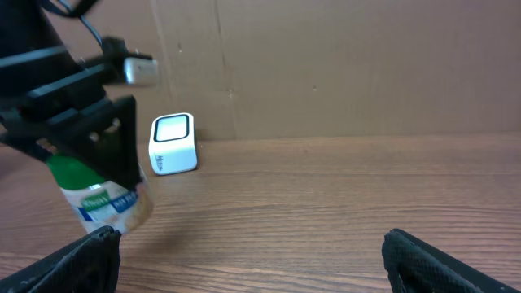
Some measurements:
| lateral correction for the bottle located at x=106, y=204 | left |
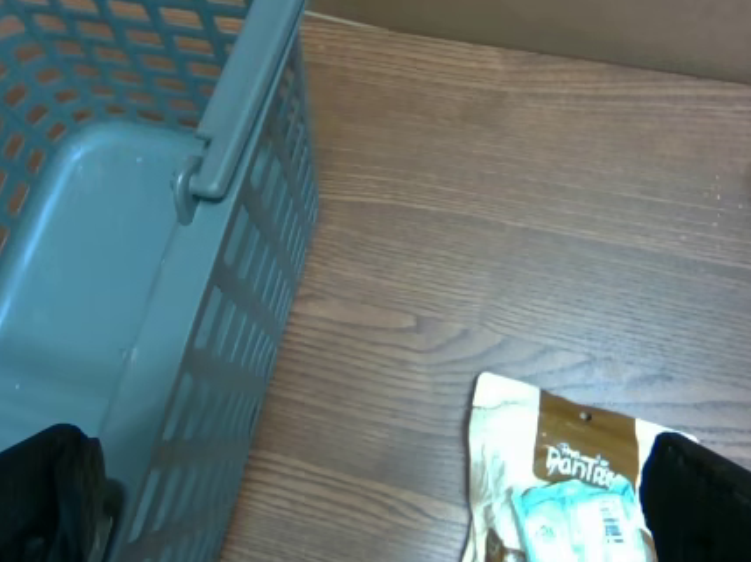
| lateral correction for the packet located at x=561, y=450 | right |
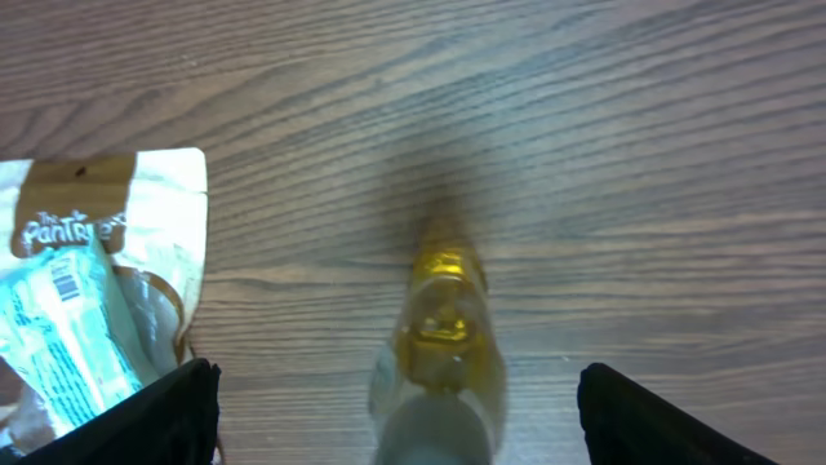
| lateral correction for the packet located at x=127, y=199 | left |
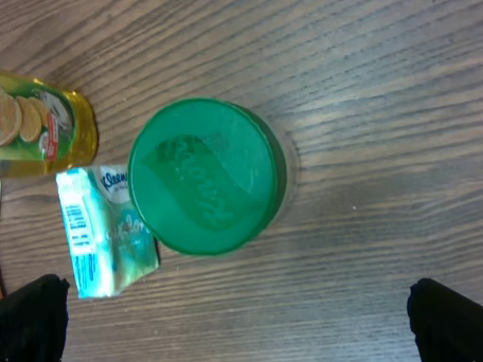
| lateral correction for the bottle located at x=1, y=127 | left |
